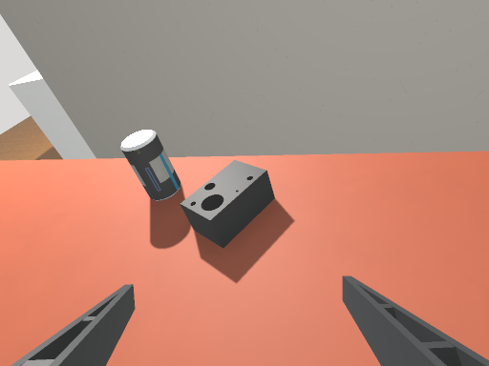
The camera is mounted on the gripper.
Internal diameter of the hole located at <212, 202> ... 0.03 meters
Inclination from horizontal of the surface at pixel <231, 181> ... 0 degrees
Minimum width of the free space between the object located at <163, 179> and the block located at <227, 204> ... 0.11 meters
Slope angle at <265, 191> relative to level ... 90 degrees
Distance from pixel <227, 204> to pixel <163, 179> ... 0.18 meters
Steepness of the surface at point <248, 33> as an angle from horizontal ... 90 degrees
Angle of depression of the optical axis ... 36 degrees
